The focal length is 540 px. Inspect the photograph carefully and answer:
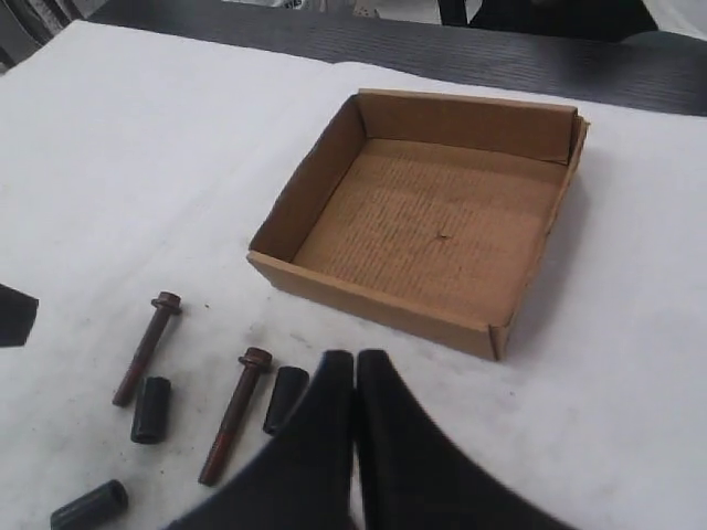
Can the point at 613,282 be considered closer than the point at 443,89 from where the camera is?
Yes

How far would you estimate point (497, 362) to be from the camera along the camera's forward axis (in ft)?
0.930

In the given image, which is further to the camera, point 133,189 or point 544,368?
point 133,189

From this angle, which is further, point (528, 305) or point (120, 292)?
point (120, 292)

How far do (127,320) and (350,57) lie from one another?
290 mm

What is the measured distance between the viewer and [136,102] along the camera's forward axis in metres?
0.537

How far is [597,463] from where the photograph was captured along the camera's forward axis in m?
0.245

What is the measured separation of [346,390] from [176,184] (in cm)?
38.2

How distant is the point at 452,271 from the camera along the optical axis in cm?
32.2

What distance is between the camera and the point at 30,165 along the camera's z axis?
518 mm

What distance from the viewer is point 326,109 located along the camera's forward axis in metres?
0.450

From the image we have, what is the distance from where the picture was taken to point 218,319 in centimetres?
34.8

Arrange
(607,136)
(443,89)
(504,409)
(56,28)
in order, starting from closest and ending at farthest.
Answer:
(504,409), (607,136), (443,89), (56,28)

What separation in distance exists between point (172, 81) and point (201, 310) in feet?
0.948

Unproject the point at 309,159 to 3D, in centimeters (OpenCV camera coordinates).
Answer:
(-3.0, -5.5, 36.7)

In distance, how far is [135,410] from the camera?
309 mm

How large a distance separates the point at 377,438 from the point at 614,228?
0.901ft

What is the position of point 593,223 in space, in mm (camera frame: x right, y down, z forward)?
(140, -10, 318)

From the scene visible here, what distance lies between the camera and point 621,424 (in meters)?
0.252

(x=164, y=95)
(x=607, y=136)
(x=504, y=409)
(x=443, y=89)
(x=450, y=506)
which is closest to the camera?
(x=450, y=506)

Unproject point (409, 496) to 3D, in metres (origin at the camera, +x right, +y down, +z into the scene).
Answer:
(0.007, 0.031, 0.066)

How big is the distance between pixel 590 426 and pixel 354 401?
7.76 inches

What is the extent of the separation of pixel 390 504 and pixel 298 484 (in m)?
0.012
